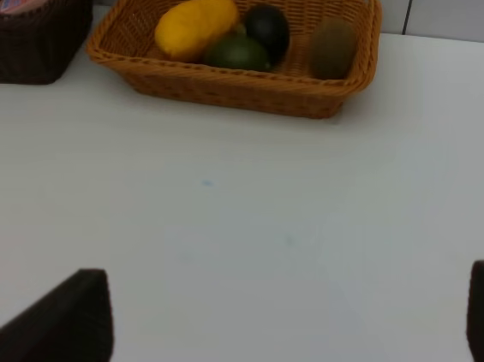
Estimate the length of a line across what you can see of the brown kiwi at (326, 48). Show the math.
Physical span: about 4.9 cm
Edge pixels: (310, 47), (354, 50)
Apparent span = sqrt((354 - 310)^2 + (50 - 47)^2) = 44 px
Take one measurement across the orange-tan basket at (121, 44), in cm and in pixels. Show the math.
Physical span: about 29.7 cm
Edge pixels: (97, 27), (376, 57)
Apparent span = sqrt((376 - 97)^2 + (57 - 27)^2) = 281 px
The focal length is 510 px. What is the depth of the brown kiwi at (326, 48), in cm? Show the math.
Depth = focal length * physical span / apparent span = 510 * 4.9 / 44 = 56.8 cm
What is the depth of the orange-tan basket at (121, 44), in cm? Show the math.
Depth = focal length * physical span / apparent span = 510 * 29.7 / 281 = 53.9 cm
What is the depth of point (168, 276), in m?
0.42
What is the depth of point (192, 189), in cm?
48.5
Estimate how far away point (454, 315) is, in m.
0.40
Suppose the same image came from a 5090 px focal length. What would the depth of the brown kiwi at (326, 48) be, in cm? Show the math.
Depth = focal length * physical span / apparent span = 5090 * 4.9 / 44 = 566.8 cm
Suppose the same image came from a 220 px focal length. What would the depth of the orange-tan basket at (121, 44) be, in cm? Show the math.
Depth = focal length * physical span / apparent span = 220 * 29.7 / 281 = 23.3 cm
